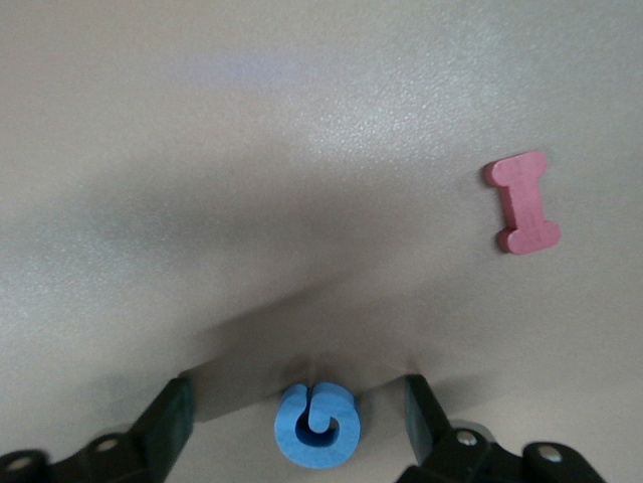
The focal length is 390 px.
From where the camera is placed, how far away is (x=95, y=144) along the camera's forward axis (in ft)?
0.431

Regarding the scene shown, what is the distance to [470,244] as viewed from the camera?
0.135 m

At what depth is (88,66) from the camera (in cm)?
12.7

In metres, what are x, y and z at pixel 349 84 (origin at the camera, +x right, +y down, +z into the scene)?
(0.008, -0.052, 0.126)

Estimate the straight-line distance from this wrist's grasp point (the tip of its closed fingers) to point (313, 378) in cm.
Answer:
2.0

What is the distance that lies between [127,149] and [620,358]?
0.191 m

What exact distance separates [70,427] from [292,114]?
147 mm

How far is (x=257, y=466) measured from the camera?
0.154 metres

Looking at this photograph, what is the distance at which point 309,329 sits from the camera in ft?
0.467

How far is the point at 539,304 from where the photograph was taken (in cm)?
13.8

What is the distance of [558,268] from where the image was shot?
0.136 metres

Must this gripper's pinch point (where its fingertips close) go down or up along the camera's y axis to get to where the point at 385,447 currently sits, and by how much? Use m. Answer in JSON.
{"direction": "down", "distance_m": 0.020}

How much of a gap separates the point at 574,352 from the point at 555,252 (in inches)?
1.52

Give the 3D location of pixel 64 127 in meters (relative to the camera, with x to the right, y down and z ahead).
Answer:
(-0.088, -0.039, 0.131)

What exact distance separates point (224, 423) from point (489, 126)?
14.6 centimetres

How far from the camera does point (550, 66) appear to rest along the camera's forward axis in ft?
0.412

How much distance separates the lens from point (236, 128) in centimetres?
13.0

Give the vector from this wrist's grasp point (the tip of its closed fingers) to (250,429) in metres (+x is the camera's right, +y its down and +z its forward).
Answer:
(-0.018, 0.013, -0.013)

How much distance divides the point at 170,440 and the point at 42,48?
0.136 meters

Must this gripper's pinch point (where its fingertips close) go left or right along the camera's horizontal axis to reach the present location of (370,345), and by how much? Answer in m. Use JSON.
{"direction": "right", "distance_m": 0.028}

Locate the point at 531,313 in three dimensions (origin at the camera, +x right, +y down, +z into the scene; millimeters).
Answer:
(75, 25, 139)
